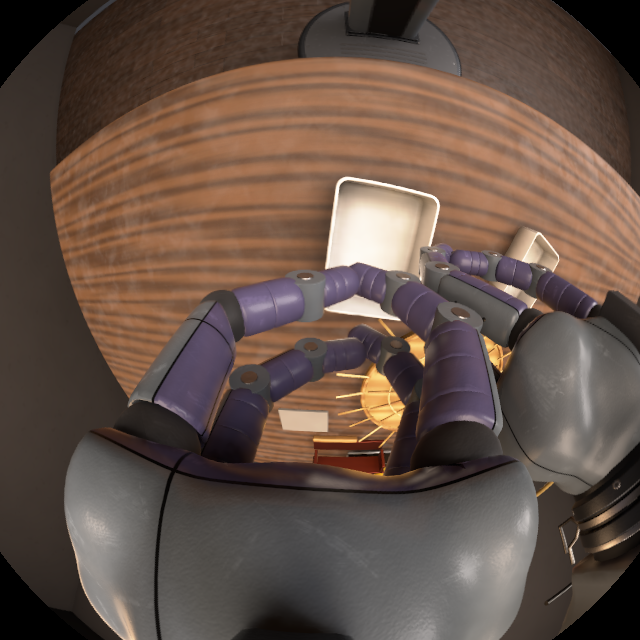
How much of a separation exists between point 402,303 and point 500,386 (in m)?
0.059

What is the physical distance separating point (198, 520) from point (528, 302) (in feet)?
1.640

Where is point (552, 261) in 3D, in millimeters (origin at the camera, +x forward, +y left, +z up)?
(272, -417, 105)

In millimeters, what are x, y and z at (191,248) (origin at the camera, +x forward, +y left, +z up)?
(350, 217, 121)

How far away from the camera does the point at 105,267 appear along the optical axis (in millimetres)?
369

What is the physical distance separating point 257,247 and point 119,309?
1.305ft

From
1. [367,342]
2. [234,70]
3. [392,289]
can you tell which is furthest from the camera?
[234,70]

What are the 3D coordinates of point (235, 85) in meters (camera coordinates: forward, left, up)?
(0.209, 0.123, 0.341)

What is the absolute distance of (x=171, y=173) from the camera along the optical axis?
0.921 feet

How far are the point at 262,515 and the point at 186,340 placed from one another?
0.174ft

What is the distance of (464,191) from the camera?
0.276 metres

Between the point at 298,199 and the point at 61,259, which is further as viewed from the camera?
the point at 61,259

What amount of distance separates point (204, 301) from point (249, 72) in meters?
0.372

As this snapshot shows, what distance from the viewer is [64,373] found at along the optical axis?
106.0 cm

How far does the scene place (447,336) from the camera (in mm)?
72

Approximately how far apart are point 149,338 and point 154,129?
444mm

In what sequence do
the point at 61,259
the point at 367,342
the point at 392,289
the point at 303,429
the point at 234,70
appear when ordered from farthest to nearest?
1. the point at 61,259
2. the point at 303,429
3. the point at 234,70
4. the point at 367,342
5. the point at 392,289

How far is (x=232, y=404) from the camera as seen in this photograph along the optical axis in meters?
0.095

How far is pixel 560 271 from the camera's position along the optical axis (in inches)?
12.29

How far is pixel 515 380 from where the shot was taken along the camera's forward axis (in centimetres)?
6.6

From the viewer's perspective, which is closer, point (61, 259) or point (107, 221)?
point (107, 221)

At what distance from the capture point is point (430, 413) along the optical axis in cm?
5.1

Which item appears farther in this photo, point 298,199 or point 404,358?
point 298,199
